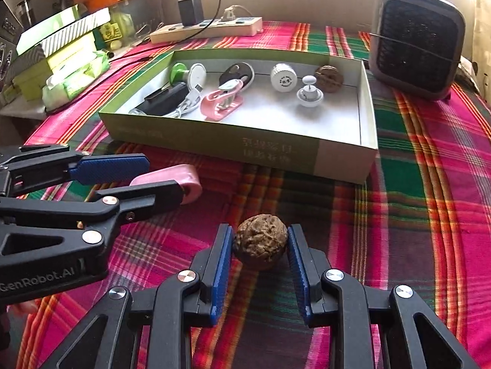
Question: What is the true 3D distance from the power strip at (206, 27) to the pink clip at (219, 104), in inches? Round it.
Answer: 12

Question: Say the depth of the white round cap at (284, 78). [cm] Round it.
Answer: 22

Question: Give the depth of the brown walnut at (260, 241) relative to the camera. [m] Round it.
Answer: 0.11

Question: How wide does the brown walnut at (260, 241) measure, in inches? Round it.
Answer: 1

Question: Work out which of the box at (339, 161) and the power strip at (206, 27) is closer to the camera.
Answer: box

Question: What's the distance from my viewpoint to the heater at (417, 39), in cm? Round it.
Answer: 19

